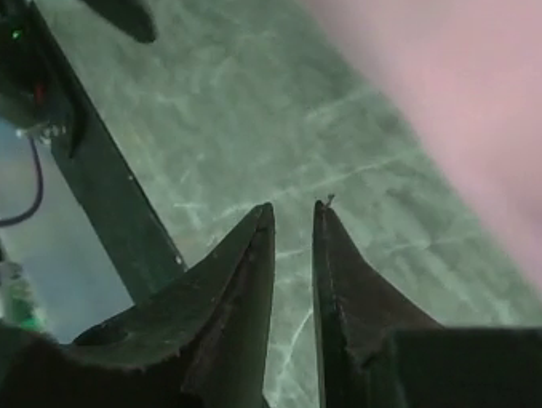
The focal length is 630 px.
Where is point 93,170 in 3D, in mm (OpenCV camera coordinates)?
(-148, -29, 537)

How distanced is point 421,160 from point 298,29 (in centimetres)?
8.0

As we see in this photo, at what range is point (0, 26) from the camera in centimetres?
53.8

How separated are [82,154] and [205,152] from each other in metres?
0.219

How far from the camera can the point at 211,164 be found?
0.367 meters

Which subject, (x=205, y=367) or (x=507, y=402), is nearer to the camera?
(x=507, y=402)

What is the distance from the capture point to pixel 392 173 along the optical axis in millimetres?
247

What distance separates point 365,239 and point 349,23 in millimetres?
93

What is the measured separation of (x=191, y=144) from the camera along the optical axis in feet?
1.251

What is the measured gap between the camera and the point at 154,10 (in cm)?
36.2

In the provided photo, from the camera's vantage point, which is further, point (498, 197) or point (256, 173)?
point (256, 173)

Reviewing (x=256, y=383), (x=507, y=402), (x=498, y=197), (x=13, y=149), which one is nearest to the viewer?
(x=507, y=402)

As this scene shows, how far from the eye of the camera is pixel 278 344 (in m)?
0.372

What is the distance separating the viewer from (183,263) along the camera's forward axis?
45.0 cm

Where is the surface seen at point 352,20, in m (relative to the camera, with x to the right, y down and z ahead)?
(0.031, -0.071, 0.235)

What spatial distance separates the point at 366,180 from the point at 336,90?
3.9cm

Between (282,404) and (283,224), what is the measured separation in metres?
0.131

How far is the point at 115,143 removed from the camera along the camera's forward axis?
1.585ft

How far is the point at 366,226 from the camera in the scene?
0.888 feet

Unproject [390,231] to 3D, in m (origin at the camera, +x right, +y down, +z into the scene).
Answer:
(0.049, 0.011, 0.258)

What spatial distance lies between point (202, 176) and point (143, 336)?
308 millimetres

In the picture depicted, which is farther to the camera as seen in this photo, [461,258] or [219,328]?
[461,258]

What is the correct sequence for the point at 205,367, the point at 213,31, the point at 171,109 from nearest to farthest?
the point at 205,367 → the point at 213,31 → the point at 171,109
